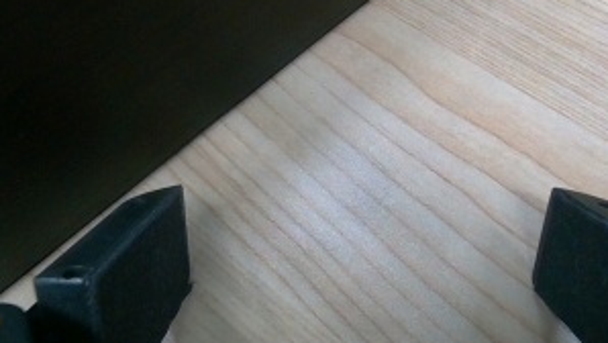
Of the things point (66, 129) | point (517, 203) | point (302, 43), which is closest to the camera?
point (66, 129)

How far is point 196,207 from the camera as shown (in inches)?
4.33

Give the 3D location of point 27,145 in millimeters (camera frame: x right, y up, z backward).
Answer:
(-50, 5, -82)

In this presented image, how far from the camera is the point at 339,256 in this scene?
0.335ft

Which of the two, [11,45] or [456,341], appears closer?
[11,45]

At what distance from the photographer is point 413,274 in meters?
0.099

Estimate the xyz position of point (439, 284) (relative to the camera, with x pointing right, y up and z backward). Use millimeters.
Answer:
(31, -26, -98)

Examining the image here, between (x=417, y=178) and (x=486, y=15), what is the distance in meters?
0.066

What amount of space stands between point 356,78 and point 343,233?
0.048 m

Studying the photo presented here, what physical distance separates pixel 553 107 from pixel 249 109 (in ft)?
0.278

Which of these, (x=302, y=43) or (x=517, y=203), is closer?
(x=517, y=203)

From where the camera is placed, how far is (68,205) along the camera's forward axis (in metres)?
0.098

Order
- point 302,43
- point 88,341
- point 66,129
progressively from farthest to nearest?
point 302,43 → point 66,129 → point 88,341

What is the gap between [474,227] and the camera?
0.105 metres

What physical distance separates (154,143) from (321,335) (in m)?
0.059

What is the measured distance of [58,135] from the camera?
85mm

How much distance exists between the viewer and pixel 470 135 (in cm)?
11.8

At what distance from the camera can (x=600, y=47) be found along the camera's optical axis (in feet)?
0.436

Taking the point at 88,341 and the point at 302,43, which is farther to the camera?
the point at 302,43

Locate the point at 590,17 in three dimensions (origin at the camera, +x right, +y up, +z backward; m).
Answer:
(0.091, 0.049, -0.140)

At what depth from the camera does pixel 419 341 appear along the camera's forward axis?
0.092 meters

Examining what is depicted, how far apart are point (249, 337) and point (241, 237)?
23mm

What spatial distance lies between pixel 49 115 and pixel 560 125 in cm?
12.1
